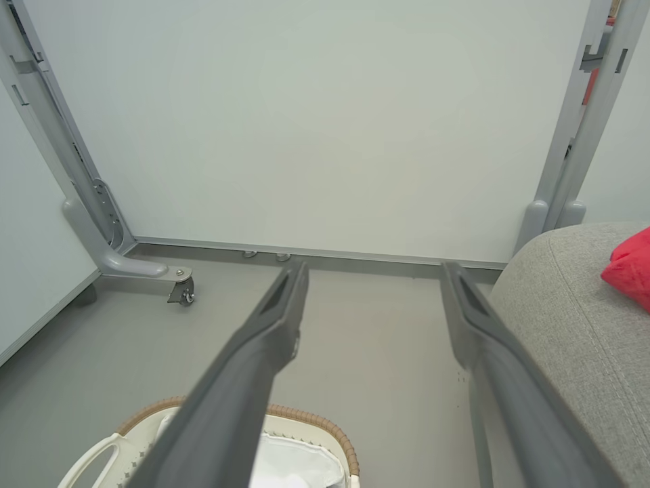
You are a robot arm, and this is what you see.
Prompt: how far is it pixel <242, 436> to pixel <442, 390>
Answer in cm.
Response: 58.0 centimetres

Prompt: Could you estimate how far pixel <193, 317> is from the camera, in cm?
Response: 76.4 centimetres

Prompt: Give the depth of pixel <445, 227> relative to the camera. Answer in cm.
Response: 68.6 centimetres

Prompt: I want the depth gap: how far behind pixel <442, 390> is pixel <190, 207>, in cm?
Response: 25.4 centimetres

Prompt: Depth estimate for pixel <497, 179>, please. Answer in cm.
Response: 60.1 centimetres

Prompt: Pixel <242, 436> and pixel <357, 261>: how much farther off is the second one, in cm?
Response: 79.6 centimetres

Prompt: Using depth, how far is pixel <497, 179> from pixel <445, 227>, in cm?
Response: 14.3 centimetres

